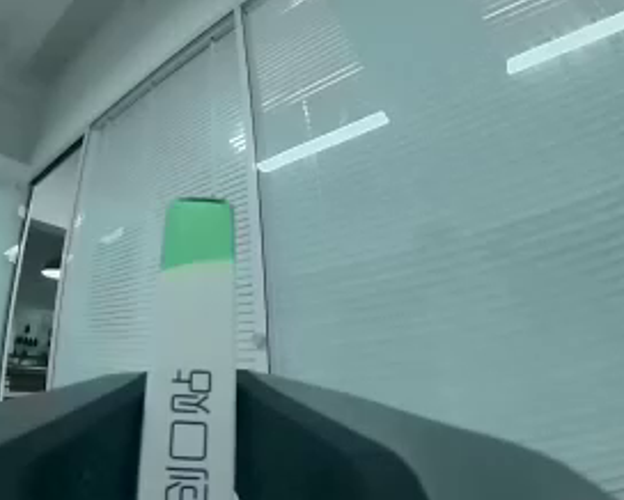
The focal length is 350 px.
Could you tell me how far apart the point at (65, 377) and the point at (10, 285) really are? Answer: 104.4 centimetres
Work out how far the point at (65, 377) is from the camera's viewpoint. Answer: 114.2 centimetres
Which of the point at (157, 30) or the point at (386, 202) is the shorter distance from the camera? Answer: The point at (386, 202)
